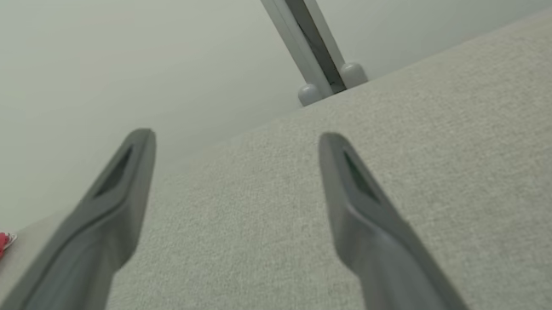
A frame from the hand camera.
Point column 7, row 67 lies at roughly 29 in from the camera.
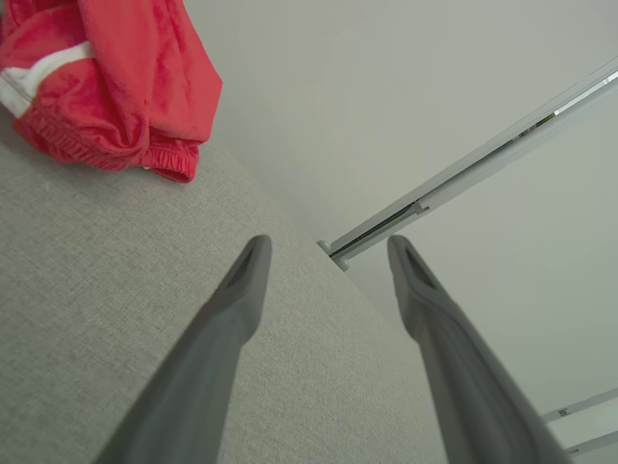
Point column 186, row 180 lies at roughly 12 in from the camera.
